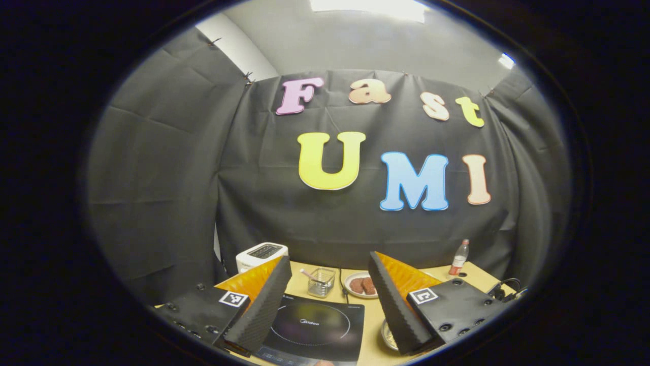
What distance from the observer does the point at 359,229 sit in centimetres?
74.4

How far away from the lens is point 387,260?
4.88 inches

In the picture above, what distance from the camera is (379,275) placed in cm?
10.6

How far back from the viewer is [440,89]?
0.737 m

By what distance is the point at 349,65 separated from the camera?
1.941 m

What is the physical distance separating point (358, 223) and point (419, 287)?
69.3cm

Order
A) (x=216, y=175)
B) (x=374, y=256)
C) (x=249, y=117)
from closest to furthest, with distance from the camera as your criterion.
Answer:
(x=374, y=256), (x=216, y=175), (x=249, y=117)

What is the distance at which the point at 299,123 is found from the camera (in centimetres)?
87.6

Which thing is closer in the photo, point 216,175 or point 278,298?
point 278,298

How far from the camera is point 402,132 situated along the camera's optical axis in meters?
0.761

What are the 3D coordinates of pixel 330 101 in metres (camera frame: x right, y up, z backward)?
(0.031, 0.591, -0.875)

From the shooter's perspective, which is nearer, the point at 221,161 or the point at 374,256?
the point at 374,256

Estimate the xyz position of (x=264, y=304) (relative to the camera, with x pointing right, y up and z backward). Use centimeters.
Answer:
(-3.6, -7.9, -6.7)

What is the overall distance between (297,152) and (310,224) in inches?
16.94

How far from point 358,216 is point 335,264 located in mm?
313

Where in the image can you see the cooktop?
[315,325]

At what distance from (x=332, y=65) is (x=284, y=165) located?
8.184 ft

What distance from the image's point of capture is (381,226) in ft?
2.379
